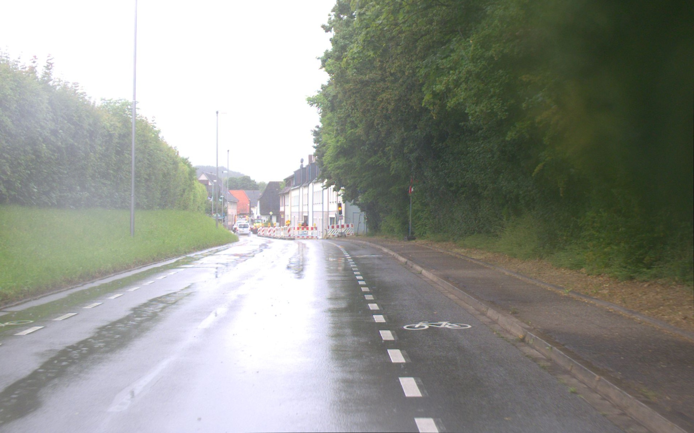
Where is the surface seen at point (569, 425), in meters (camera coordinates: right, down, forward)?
(1.50, 1.42, 8.27)

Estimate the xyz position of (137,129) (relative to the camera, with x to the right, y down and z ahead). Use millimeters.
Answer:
(-8140, -3222, 48717)

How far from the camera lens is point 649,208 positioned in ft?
63.0

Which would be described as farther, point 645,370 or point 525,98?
point 525,98

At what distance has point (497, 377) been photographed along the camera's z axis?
10.8 m

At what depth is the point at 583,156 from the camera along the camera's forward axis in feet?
75.7

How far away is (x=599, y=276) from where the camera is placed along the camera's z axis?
21398 mm

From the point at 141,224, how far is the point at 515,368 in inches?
1279

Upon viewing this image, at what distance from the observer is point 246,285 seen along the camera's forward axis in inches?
902

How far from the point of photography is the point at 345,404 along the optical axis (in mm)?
9284

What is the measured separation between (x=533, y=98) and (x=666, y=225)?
555 centimetres

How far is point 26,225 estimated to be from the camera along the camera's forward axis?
2723 centimetres

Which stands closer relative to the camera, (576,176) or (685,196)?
(685,196)

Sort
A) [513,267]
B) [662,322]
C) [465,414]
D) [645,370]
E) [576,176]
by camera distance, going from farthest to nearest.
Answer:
[513,267] > [576,176] > [662,322] > [645,370] > [465,414]

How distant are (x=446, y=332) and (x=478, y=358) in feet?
8.69

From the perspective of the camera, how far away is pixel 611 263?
21.3 m

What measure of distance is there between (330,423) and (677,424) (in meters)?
2.27

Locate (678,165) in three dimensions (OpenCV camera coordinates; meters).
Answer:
(4.80, -0.67, 17.81)

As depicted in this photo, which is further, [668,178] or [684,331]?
[668,178]

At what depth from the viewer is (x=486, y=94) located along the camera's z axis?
24353 millimetres

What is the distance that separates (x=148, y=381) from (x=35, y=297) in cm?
1010

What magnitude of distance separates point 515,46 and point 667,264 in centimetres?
725

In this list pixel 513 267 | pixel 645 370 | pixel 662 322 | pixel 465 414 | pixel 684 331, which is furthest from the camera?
pixel 513 267
